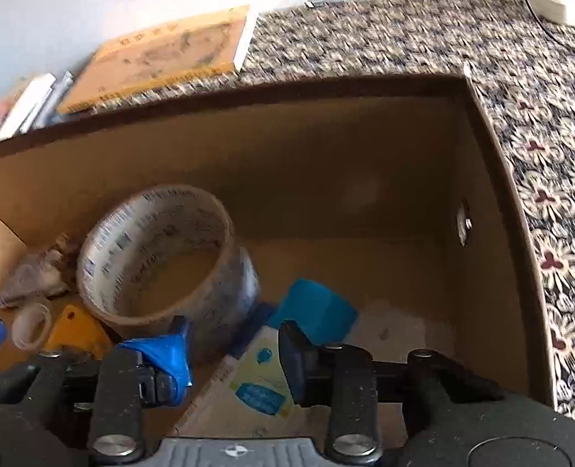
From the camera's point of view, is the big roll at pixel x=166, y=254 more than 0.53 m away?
Nope.
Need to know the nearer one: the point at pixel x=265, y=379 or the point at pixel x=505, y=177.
The point at pixel x=505, y=177.
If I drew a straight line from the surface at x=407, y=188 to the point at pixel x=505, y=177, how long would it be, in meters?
0.083 m.
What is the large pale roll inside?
The brown cardboard box.
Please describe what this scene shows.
The camera looks down into an open brown cardboard box holding several items, including a large pale roll, something orange and a white object with a blue end. Black gripper parts reach in along the bottom edge. Around the box is a surface with a black and white speckled pattern.
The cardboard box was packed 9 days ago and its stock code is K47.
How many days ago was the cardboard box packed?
The cardboard box was packed 9 days ago.
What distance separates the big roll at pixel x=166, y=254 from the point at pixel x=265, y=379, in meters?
0.110 m.
